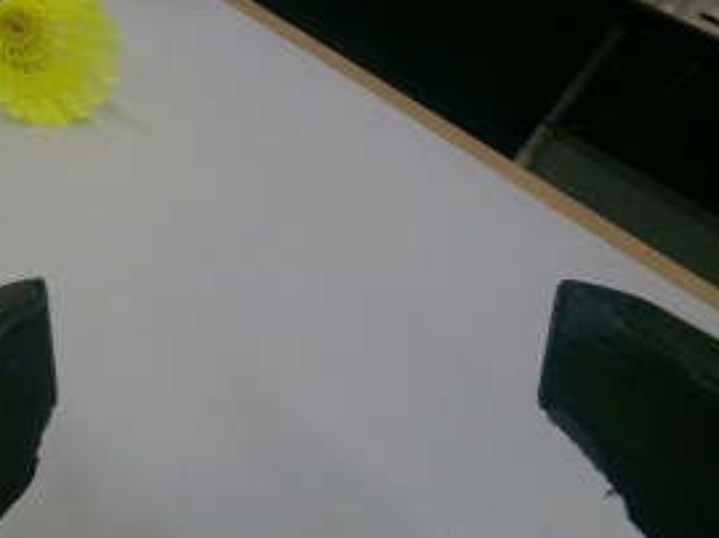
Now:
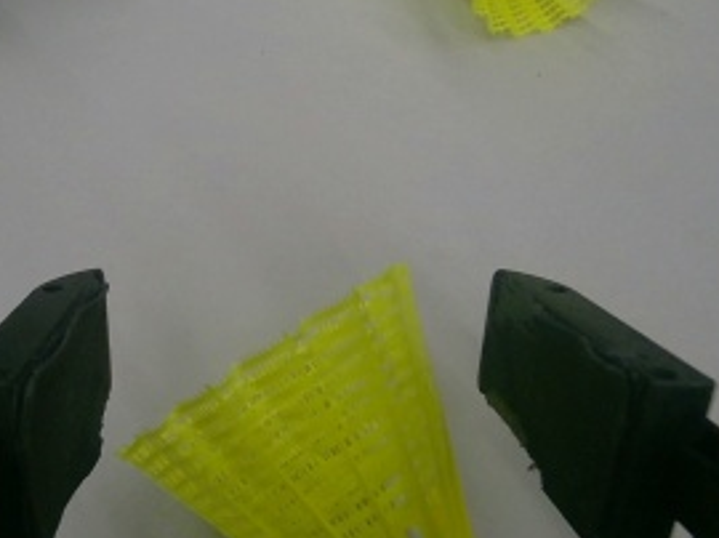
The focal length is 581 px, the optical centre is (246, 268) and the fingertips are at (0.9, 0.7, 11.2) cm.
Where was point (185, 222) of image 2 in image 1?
out of view
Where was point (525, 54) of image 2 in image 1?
[44, 140]
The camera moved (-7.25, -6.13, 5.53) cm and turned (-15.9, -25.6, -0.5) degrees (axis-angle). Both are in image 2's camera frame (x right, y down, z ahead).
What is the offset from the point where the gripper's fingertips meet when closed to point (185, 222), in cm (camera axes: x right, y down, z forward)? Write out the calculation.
In image 1: out of view, so can't triangulate
Depth ≈ 16.7 cm
Right of the camera = (x − centre x) × depth ÷ focal length = (185 − 246) × 16.7 ÷ 581 = -1.8 cm
Down from the camera = (y − centre y) × depth ÷ focal length = (222 − 268) × 16.7 ÷ 581 = -1.3 cm
From the fingertips = (right, down, depth) − fingertips = (-1.8, -1.3, 16.7) − (0.9, 0.7, 11.2) = (-2.7, -2.0, 5.5) cm
If I closed now, would that point be between the fingertips? no
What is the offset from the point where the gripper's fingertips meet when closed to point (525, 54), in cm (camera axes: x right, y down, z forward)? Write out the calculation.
In image 1: (44, 140)
Lens distortion: small
Without the rotation = (44, 140) rotated by (15.9, 25.6, 0.5) degrees = (308, -36)
Shift in x = 308 − 525 = -217 px
Pixels from centre = 308 − 246 = 62 px
Depth = (focal length × move right − pixels from centre × move ahead) ÷ shift = (581 × (-7.25) − 62 × 5.53) ÷ (-217) = (-4212.25 − 342.86) ÷ (-217) = -4555.11 ÷ (-217) = 21.0 cm
Right of the camera = (x − centre x) × depth ÷ focal length = (525 − 246) × 21.0 ÷ 581 = 10.1 cm
Down from the camera = (y − centre y) × depth ÷ focal length = (54 − 268) × 21.0 ÷ 581 = -7.7 cm
From the fingertips = (right, down, depth) − fingertips = (10.1, -7.7, 21.0) − (0.9, 0.7, 11.2) = (9.2, -8.4, 9.8) cm
If I closed now, would that point be between the fingertips? no
